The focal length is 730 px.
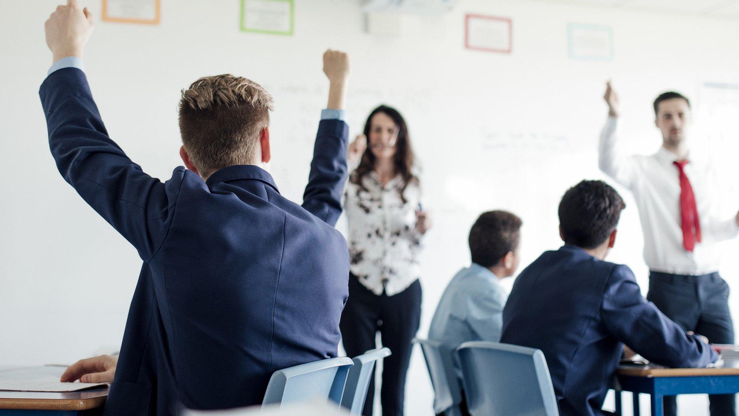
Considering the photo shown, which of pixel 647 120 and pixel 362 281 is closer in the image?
pixel 362 281

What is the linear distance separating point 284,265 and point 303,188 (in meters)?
2.85

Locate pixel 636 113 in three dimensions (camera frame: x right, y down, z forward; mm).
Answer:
(1745, -617, 4801)

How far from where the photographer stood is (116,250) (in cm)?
376

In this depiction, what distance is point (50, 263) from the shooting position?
3.67m

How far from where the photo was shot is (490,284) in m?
2.46

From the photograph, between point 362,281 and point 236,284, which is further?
point 362,281

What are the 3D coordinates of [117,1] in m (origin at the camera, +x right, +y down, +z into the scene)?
(-1.30, -1.07, 3.78)

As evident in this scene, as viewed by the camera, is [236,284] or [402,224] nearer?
[236,284]

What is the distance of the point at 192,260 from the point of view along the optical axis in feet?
3.97

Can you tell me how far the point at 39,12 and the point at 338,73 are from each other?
269 cm

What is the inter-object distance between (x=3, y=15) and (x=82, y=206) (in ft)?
3.36

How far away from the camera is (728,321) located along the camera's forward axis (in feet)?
10.3

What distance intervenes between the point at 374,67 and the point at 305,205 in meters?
2.80

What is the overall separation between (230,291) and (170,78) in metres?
2.90

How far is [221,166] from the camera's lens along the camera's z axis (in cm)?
140

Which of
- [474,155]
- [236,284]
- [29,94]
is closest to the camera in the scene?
[236,284]

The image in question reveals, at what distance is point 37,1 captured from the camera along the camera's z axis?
3.68 metres

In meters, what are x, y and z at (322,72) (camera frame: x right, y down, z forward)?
(-0.27, -0.78, 4.24)

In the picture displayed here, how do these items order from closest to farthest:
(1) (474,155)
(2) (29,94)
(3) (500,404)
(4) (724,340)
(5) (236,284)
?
(5) (236,284) < (3) (500,404) < (4) (724,340) < (2) (29,94) < (1) (474,155)

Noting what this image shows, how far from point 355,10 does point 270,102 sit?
2919 mm

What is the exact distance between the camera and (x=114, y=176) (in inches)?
47.8

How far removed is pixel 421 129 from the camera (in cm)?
431
